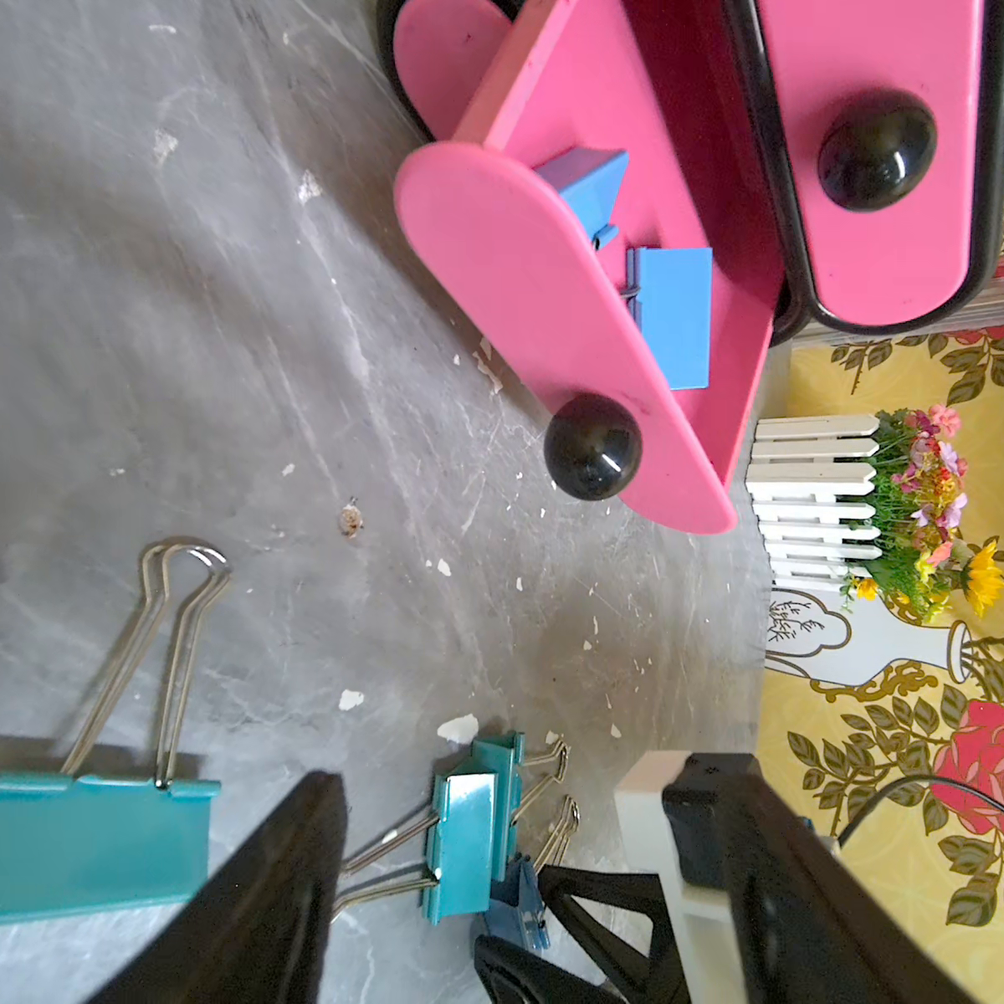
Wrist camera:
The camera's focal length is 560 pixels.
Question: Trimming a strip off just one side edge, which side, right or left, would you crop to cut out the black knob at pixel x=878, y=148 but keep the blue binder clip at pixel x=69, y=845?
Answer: Right

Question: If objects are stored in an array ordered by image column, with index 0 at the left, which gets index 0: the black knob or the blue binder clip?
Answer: The blue binder clip

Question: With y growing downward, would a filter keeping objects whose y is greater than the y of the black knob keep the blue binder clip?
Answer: Yes

